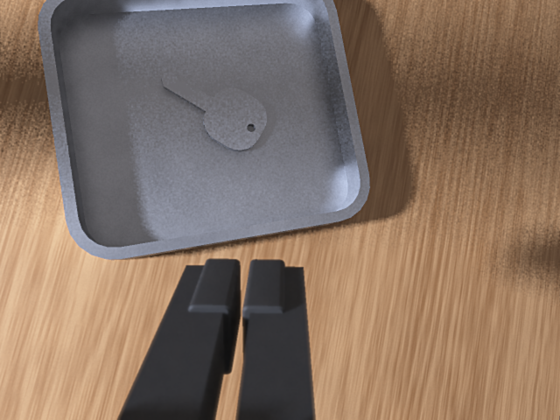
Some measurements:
the key at (224, 113) depth from viewpoint:
22.4 centimetres
farther target (point (558, 339), the tray at (160, 139)):
point (558, 339)
sensor-to-point (374, 146) distance:
24.6 centimetres
point (8, 67) z distance from camera:
21.2 centimetres
point (34, 416) observed depth:
19.8 centimetres
farther from camera (point (344, 27) vs point (72, 302)):
point (344, 27)
camera depth of point (133, 15):
22.4 centimetres
